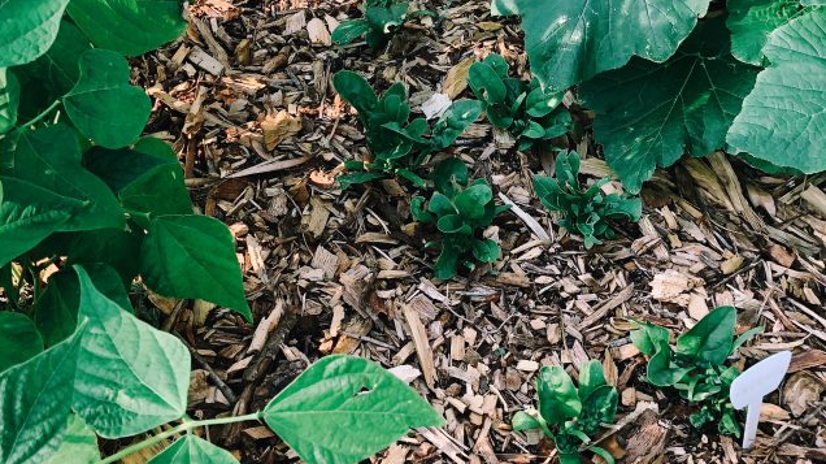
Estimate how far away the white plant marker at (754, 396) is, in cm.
163.2
